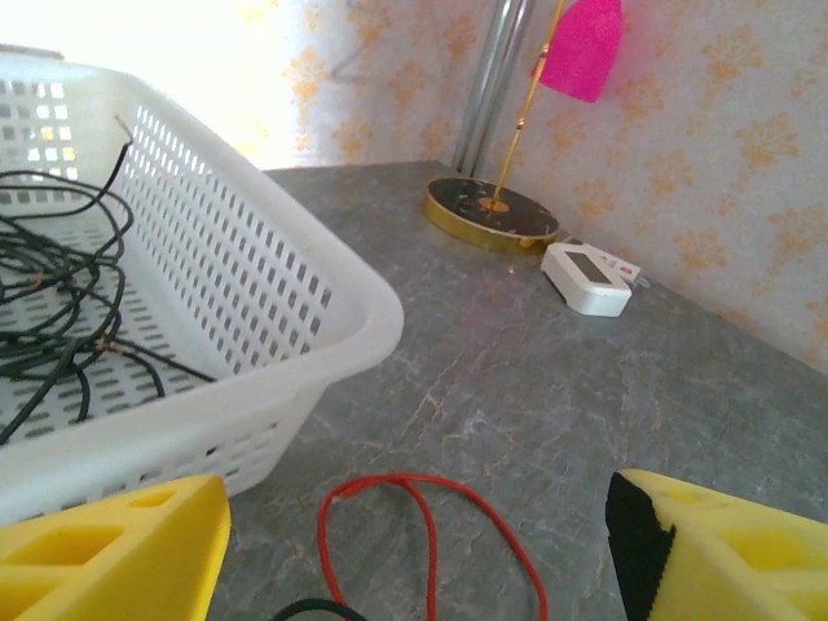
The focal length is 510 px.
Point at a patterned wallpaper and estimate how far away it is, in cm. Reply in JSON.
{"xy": [691, 174], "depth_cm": 55.5}
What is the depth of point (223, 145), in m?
0.283
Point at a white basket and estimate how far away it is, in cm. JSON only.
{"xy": [246, 290], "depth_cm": 25.4}
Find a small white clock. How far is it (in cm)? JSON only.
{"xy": [590, 287], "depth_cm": 43.7}
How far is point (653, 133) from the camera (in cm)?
57.3
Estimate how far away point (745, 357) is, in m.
0.453
